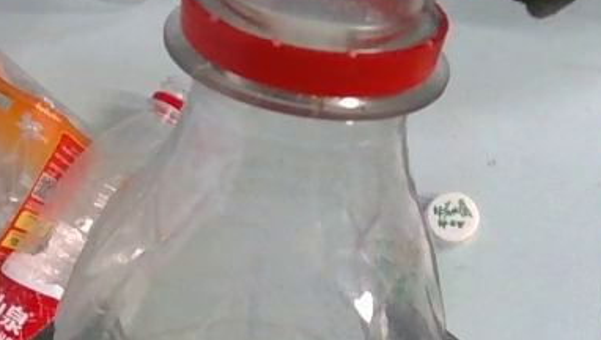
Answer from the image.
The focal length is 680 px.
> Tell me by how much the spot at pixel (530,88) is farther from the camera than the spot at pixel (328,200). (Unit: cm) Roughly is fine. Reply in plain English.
About 34 centimeters further away.
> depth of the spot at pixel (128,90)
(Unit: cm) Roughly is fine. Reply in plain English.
Its depth is about 43 centimeters.
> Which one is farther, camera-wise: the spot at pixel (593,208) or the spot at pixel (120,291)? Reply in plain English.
That would be the spot at pixel (593,208).
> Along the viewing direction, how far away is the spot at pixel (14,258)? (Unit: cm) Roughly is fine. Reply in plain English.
The spot at pixel (14,258) sits about 34 centimeters away.
